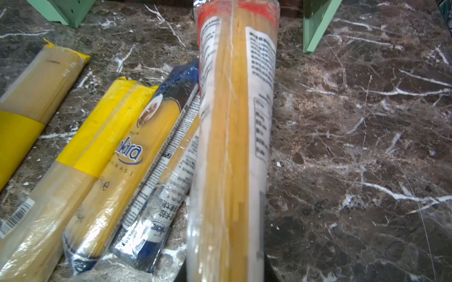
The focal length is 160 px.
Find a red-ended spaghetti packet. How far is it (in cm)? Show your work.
Location: (232, 122)
Edge pixels: (198, 139), (269, 142)
Span in pixels = √((269 − 198)² + (142 − 139)²) = 71 px
Physical span ≈ 3.8 cm
Distance = focal length × physical span ÷ span in pixels = 160 × 3.8 ÷ 71 = 8.6 cm
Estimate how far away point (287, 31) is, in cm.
32.5
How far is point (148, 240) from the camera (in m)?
0.171
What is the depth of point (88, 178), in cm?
19.4
